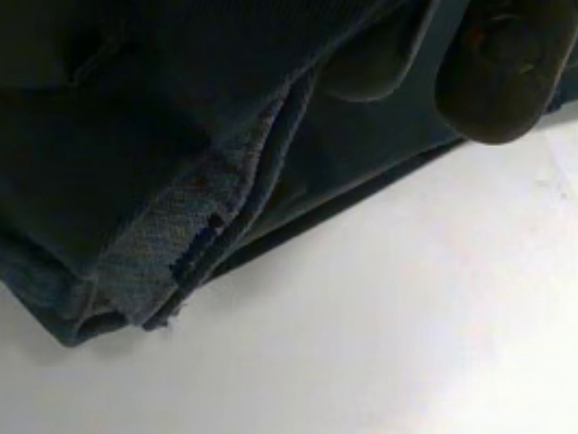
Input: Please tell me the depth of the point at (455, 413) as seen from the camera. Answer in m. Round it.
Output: 0.21 meters
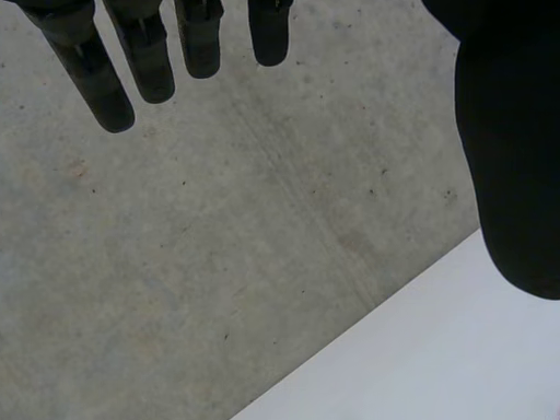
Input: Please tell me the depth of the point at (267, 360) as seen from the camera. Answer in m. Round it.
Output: 0.62 meters
